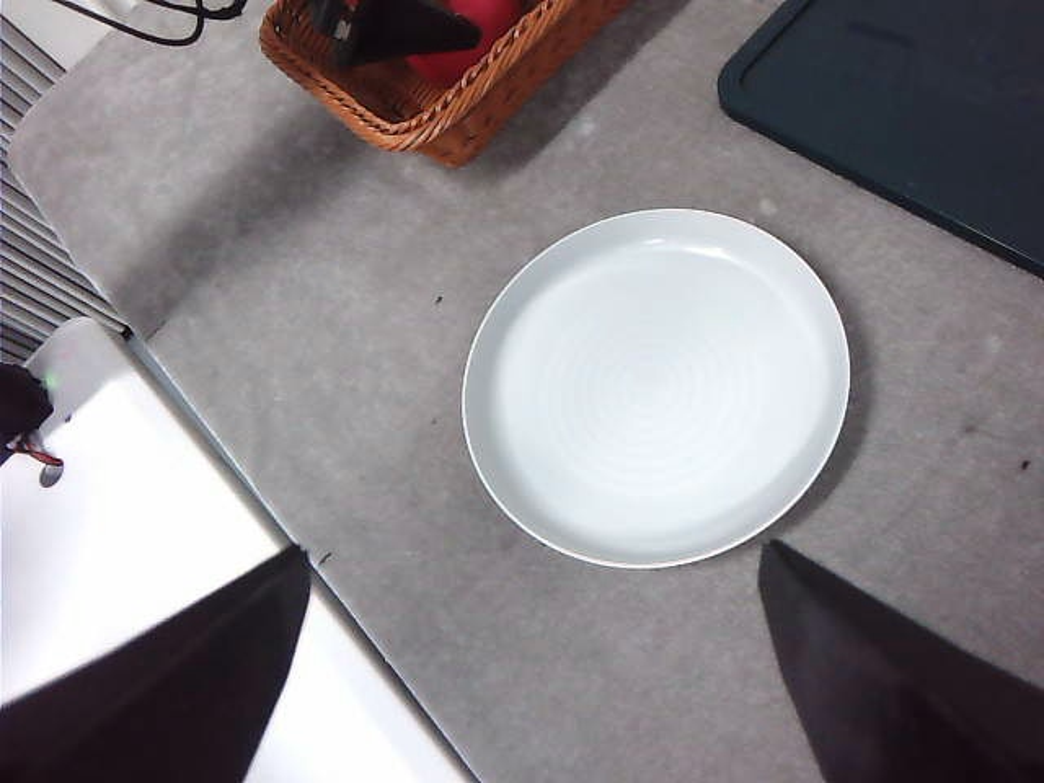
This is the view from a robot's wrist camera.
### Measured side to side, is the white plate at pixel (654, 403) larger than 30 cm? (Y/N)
N

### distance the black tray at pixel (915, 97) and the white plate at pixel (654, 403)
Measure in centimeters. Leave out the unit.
20.7

